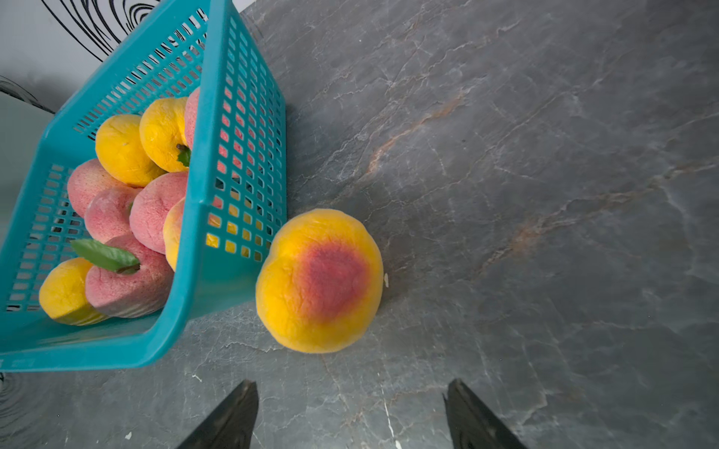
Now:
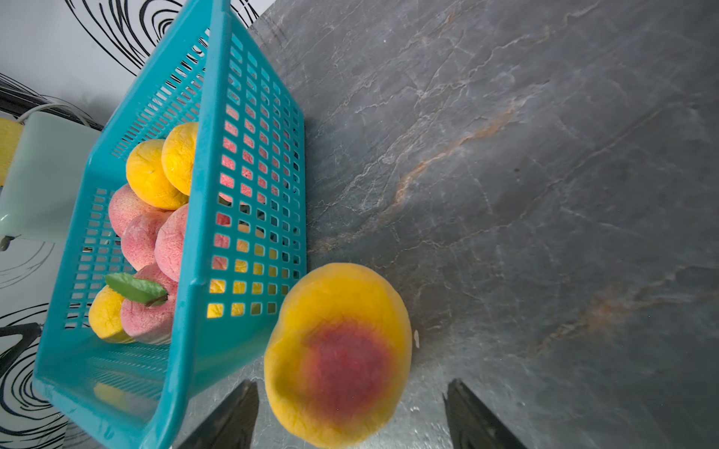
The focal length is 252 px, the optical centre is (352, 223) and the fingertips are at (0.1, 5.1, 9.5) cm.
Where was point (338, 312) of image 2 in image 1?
[325, 235]
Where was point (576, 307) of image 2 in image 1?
[505, 237]
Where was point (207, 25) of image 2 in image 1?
[202, 5]
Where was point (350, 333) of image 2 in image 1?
[336, 249]
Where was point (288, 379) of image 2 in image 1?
[283, 288]
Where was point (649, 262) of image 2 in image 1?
[551, 199]
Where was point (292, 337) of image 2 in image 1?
[285, 256]
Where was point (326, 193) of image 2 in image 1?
[306, 167]
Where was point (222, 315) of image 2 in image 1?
[218, 247]
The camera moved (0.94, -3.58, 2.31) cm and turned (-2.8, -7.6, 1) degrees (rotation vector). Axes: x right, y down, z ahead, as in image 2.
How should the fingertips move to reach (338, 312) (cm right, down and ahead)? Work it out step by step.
In image 1: (325, 235)
Lens distortion: small
Corrected for the turn = (325, 235) rotated by (2.8, 7.6, -1) degrees = (359, 223)
Shift in y = 223 - 312 = -89 px
Pixels from centre = 223 - 223 = 0 px
Depth = (focal length × move down - pixels from centre × move ahead) / shift = (252 × (-3.58) - 0 × 2.31) / (-89) = (-902.16 - 0) / (-89) = -902.16 / (-89) = 10.1 cm
Right of the camera ≈ -0.6 cm
Down from the camera ≈ 3.3 cm
From the fingertips = (right, down, depth) - fingertips = (-0.6, 3.3, 10.1) - (0.1, 5.1, 9.5) = (-0.7, -1.8, 0.6) cm
If I closed now, would that point be between the fingertips? maybe
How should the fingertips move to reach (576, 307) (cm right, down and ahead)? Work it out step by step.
In image 1: (505, 237)
Lens distortion: small
Corrected for the turn = (505, 237) rotated by (2.8, 7.6, -1) degrees = (555, 222)
Shift in y = 222 - 307 = -85 px
Pixels from centre = 222 - 223 = -1 px
Depth = (focal length × move down - pixels from centre × move ahead) / shift = (252 × (-3.58) - (-1) × 2.31) / (-85) = (-902.16 - (-2.31)) / (-85) = -899.85 / (-85) = 10.6 cm
Right of the camera ≈ 9.5 cm
Down from the camera ≈ 3.3 cm
From the fingertips = (right, down, depth) - fingertips = (9.5, 3.3, 10.6) - (0.1, 5.1, 9.5) = (9.4, -1.8, 1.1) cm
If I closed now, would that point be between the fingertips? no
